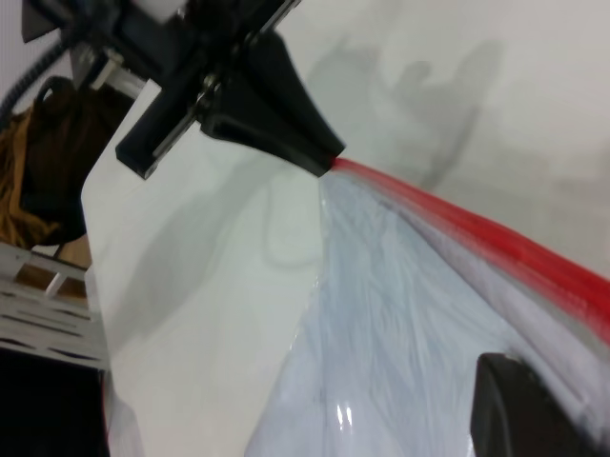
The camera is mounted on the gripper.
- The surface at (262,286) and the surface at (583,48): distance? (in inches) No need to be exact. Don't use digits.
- Eleven inches.
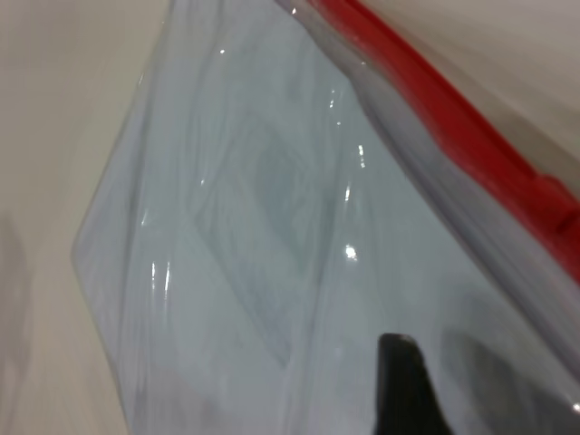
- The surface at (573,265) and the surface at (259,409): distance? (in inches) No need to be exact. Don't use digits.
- Six inches.
